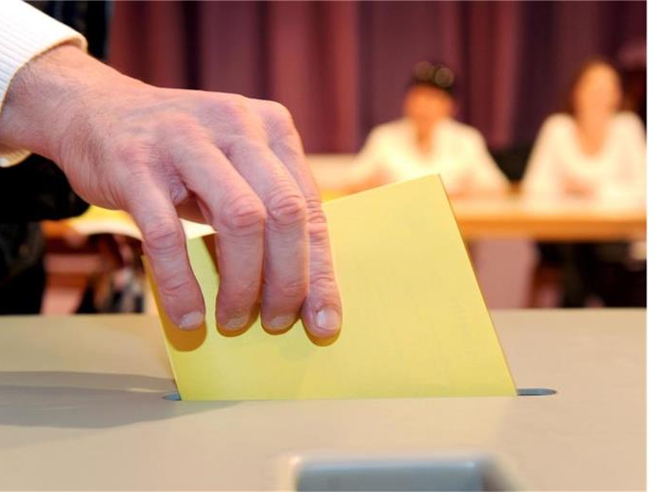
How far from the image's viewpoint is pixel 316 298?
0.60 metres

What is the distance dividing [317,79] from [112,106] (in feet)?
15.9

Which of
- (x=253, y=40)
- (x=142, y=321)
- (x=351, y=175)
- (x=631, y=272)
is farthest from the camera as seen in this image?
(x=253, y=40)

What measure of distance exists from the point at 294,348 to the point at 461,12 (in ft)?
16.5

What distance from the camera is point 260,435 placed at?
0.52m

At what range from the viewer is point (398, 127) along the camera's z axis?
4621mm

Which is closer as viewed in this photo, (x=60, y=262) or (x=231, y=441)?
(x=231, y=441)

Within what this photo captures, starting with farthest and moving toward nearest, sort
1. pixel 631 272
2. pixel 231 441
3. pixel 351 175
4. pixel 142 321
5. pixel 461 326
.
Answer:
1. pixel 351 175
2. pixel 631 272
3. pixel 142 321
4. pixel 461 326
5. pixel 231 441

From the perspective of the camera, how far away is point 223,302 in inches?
23.4

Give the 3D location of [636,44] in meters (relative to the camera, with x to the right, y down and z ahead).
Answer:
(1.75, -1.14, 5.36)

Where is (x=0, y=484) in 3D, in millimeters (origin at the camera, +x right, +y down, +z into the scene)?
(-156, 114, 447)

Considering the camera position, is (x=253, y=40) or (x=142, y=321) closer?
(x=142, y=321)

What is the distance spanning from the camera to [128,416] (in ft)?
1.87

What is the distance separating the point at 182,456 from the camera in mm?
482

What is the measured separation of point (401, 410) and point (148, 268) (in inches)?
7.5

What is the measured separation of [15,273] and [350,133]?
4.37m

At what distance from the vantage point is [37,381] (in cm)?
68

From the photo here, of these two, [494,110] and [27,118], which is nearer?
[27,118]

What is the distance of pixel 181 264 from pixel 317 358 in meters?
0.11

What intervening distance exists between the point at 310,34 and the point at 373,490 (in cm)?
507

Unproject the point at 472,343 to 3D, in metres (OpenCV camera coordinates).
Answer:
(0.09, 0.06, 0.62)

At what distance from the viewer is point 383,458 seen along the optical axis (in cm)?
47

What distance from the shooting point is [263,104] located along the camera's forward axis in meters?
0.64
